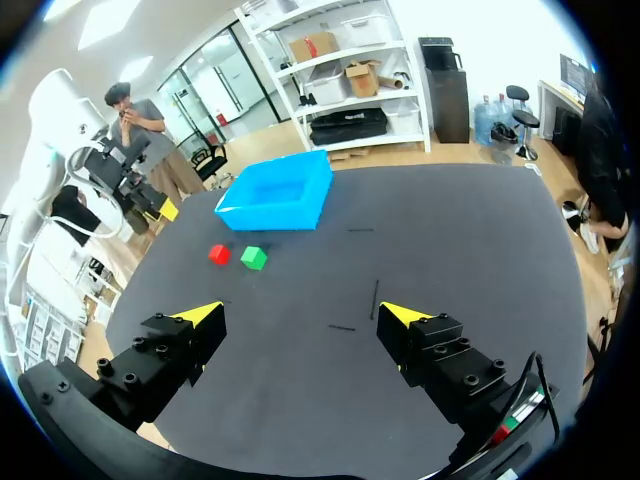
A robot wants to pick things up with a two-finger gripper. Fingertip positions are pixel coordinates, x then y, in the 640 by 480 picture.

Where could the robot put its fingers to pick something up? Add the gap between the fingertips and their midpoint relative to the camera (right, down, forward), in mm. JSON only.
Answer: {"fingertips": [[212, 267], [230, 246]], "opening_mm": 60, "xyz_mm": [-186, 51, 426]}

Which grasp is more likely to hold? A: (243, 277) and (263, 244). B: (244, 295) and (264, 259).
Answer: A

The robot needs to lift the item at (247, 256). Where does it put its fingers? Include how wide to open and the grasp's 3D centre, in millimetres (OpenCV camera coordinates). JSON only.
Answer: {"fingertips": [[247, 276], [266, 246]], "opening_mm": 68, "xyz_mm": [-95, 51, 379]}

